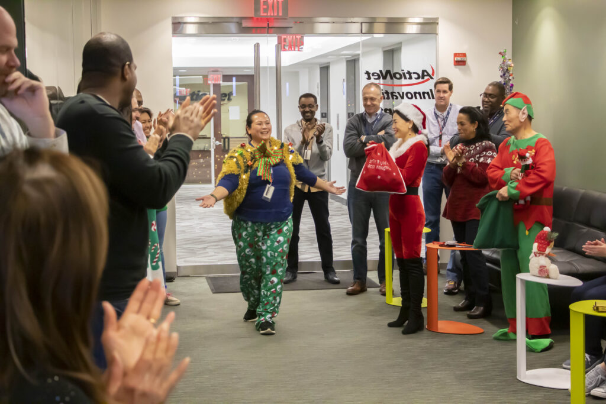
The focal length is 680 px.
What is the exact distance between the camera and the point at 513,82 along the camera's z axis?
7332 mm

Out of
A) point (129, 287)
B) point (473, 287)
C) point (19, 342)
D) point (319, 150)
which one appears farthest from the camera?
point (319, 150)

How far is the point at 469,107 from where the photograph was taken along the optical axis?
211 inches

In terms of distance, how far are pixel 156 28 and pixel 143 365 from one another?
6302mm

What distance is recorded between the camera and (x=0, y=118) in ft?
5.29

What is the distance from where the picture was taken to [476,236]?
15.4 feet

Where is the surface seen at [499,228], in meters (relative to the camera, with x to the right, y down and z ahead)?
(1.35, 0.18, 4.64)

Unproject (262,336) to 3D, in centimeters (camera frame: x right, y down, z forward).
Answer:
(-30, 99, 499)

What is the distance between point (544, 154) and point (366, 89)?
2.16m

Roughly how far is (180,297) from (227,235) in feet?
4.33

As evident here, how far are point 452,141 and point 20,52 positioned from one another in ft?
13.5

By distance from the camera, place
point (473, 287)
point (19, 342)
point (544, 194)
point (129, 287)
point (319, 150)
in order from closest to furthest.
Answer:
1. point (19, 342)
2. point (129, 287)
3. point (544, 194)
4. point (473, 287)
5. point (319, 150)

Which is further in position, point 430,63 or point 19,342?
point 430,63

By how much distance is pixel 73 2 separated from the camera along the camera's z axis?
198 inches

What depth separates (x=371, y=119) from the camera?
6355 mm

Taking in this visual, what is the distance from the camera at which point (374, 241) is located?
25.0 feet

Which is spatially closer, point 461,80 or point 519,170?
point 519,170

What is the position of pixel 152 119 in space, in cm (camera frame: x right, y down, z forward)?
(-146, -80, 655)

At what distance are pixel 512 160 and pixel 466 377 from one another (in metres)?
1.57

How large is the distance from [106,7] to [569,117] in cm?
465

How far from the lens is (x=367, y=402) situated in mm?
3652

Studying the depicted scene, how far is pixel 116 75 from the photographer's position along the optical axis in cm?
209

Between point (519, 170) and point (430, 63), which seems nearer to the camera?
point (519, 170)
